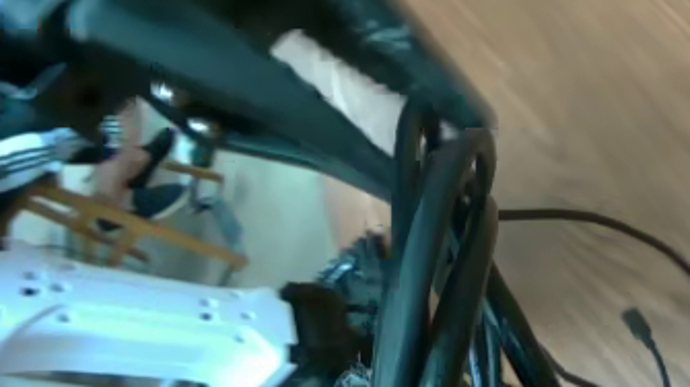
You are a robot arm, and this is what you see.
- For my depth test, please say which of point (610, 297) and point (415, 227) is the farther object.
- point (610, 297)
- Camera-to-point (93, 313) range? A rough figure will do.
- 16 in
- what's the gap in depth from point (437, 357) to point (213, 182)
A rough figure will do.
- 99 in
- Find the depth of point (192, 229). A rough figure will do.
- 101 in
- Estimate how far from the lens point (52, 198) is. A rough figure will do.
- 79 in
